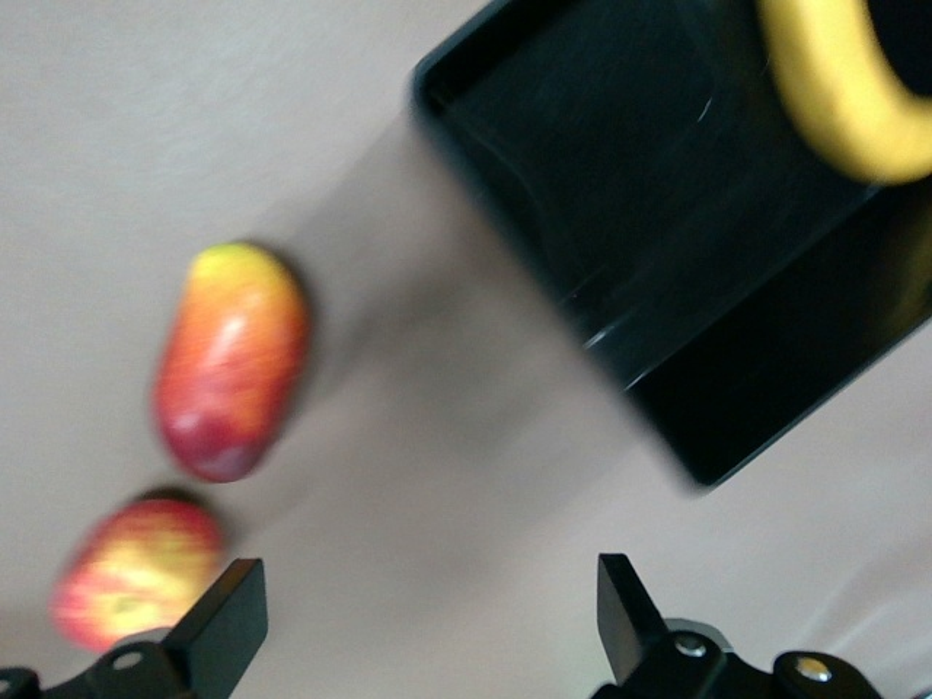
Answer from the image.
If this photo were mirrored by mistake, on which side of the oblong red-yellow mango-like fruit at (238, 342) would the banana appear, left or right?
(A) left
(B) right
(A) left
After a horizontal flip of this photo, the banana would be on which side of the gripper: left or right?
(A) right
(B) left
(B) left
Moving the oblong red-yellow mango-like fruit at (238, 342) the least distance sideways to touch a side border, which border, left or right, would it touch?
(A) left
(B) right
(A) left
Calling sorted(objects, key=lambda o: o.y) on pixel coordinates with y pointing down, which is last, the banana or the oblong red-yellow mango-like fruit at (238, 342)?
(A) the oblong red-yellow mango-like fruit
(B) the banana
(A) the oblong red-yellow mango-like fruit
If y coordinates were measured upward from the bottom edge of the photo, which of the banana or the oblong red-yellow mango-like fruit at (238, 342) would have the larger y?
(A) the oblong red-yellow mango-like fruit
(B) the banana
(B) the banana
